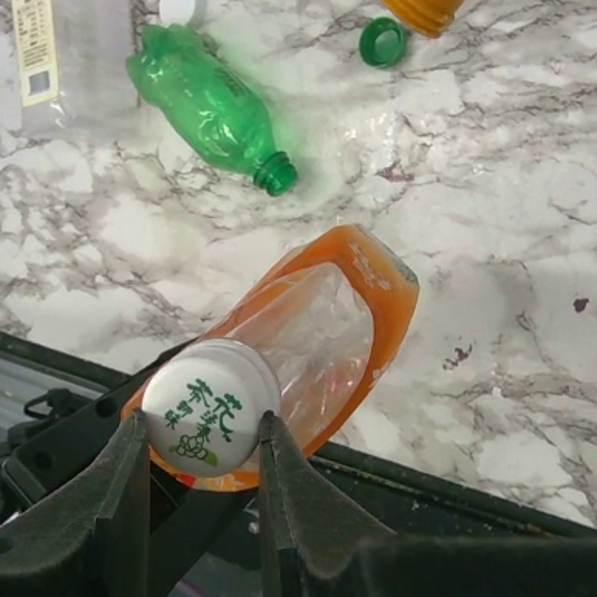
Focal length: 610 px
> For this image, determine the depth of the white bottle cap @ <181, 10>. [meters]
approximately 0.479 meters
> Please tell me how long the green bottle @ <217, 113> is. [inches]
approximately 6.2 inches
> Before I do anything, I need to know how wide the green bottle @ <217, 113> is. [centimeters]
approximately 5.8 centimeters
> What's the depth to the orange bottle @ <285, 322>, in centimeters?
approximately 19.0 centimeters
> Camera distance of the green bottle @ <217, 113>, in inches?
approximately 16.9 inches
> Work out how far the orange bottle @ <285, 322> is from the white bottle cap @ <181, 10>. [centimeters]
approximately 39.7 centimeters
